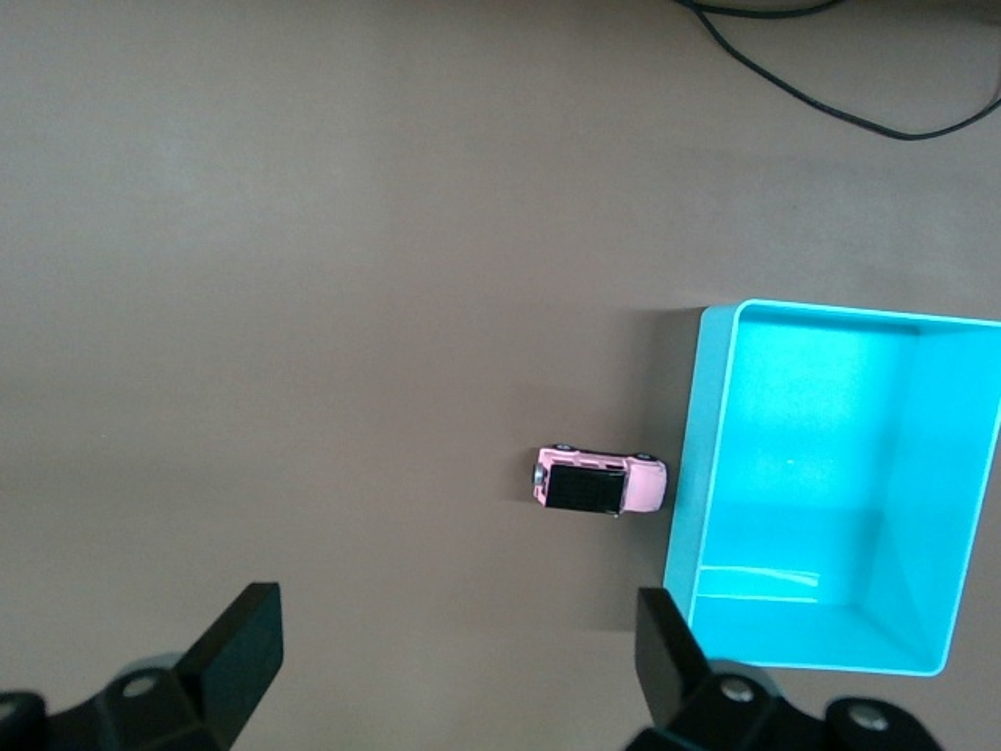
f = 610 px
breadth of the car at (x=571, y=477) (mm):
56
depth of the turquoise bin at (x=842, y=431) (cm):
60
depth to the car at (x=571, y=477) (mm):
555
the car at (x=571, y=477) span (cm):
13
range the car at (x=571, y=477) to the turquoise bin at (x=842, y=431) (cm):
28
